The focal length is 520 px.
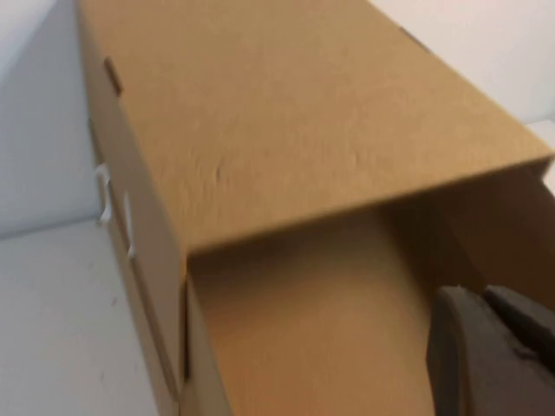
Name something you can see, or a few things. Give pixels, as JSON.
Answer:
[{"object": "outer sleeve", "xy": [303, 113]}, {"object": "drawer floor", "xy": [303, 329]}]

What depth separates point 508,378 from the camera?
7.8 cm

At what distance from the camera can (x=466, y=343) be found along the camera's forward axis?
9.0 centimetres

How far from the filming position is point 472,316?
0.324 feet

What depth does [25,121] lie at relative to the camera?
0.492 metres

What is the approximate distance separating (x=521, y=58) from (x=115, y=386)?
0.614m

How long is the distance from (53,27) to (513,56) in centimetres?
53.8

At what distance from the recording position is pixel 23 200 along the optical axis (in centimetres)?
55.0

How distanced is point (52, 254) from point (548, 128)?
697 millimetres

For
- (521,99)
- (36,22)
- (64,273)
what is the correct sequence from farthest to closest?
1. (521,99)
2. (64,273)
3. (36,22)

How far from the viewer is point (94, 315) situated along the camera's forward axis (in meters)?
0.542

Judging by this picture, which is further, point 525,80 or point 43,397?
point 525,80

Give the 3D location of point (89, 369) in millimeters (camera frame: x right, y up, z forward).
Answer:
(-172, -146, 500)

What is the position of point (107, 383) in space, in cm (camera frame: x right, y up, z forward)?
(-15.3, -15.7, 49.2)

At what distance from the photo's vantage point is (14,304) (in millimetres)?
541

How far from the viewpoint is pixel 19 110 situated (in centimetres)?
48.3

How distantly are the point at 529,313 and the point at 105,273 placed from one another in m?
0.534

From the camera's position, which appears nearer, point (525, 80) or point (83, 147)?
point (83, 147)
